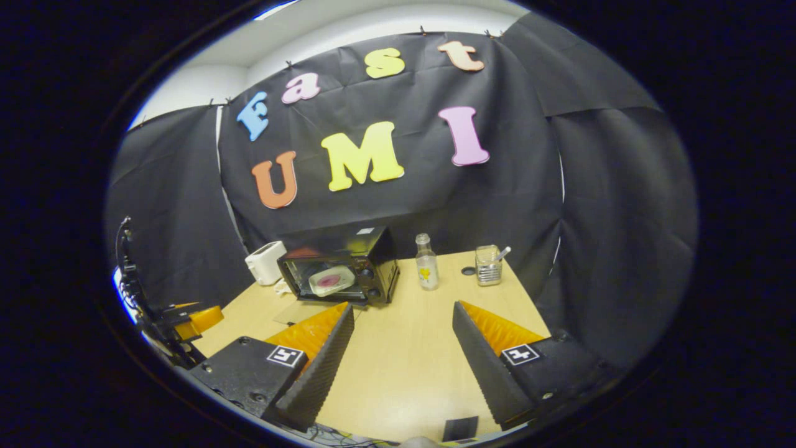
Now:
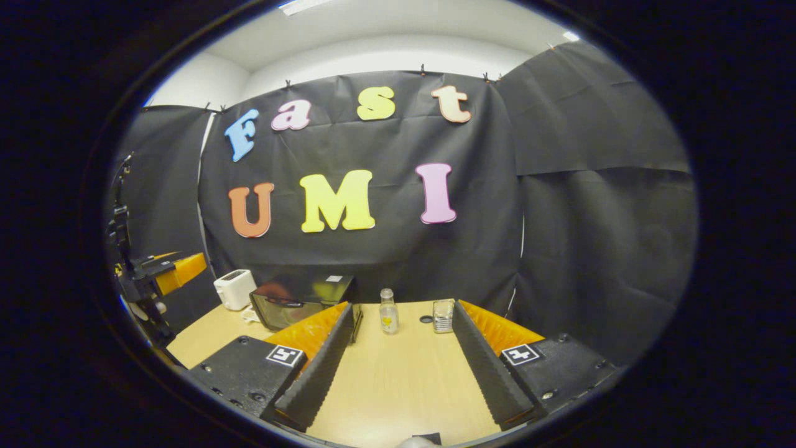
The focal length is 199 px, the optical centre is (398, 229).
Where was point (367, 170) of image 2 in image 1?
[388, 121]
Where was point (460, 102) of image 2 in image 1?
[469, 54]
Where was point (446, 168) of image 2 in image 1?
[470, 110]
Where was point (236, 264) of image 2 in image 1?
[267, 237]
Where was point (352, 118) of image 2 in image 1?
[363, 78]
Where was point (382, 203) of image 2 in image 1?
[409, 151]
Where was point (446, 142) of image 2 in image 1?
[465, 88]
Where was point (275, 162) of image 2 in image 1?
[293, 131]
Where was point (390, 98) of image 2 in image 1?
[397, 56]
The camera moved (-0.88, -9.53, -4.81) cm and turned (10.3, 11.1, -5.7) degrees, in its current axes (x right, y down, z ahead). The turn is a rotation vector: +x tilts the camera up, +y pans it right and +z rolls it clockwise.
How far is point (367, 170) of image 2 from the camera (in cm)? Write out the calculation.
In image 1: (388, 121)
Lens distortion: too large to triangulate
Depth by eye ≈ 88.4 cm
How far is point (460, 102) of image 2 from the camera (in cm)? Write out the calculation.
In image 1: (469, 54)
Lens distortion: too large to triangulate
Depth by eye ≈ 87.0 cm
